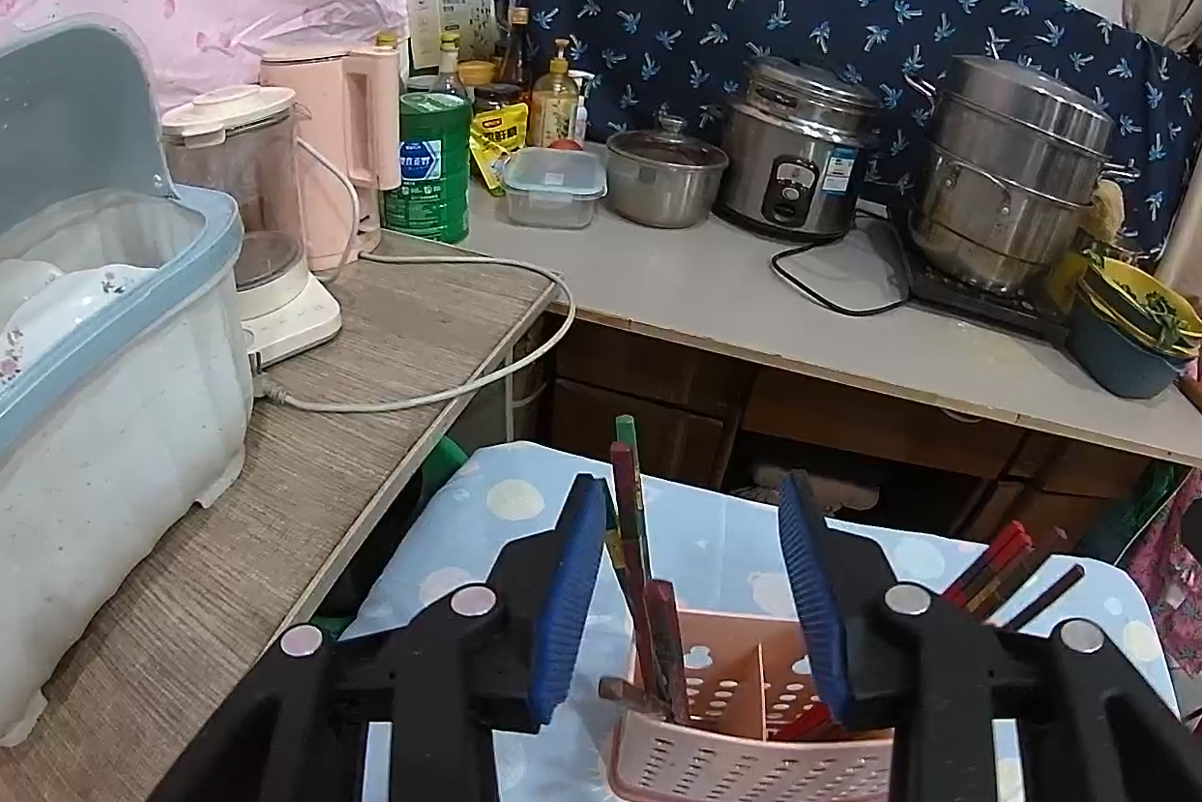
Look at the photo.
Say which is more distant from the camera: the blender seen at (233, 138) or the rice cooker. the rice cooker
From this photo, how wide is the rice cooker in millimeters? No need to be exact. approximately 223 mm
